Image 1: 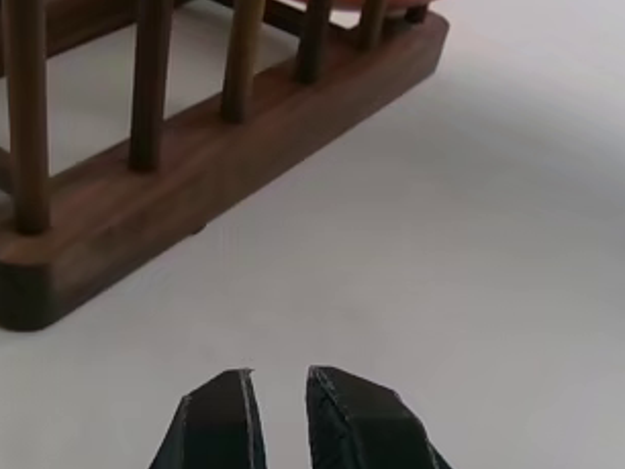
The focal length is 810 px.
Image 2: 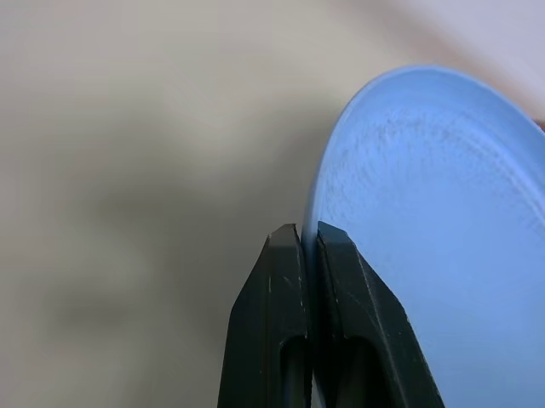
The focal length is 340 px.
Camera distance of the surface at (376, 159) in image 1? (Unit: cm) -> About 26.7 cm from the camera.
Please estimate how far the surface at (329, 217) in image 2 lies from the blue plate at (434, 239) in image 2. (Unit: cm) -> I'd say 5.7 cm.
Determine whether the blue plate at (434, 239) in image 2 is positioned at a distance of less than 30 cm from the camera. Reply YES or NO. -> YES
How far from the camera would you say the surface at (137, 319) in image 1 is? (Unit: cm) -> 18.7 cm or so.
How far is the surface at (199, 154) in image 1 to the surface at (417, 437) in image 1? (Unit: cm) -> Approximately 15.3 cm.
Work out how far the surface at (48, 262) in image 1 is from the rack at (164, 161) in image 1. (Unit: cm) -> Roughly 5.2 cm.
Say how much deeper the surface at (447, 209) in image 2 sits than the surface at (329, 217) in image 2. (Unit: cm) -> The surface at (447, 209) in image 2 is farther by 3.7 cm.
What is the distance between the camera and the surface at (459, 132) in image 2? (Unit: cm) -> I'd estimate 16.7 cm.
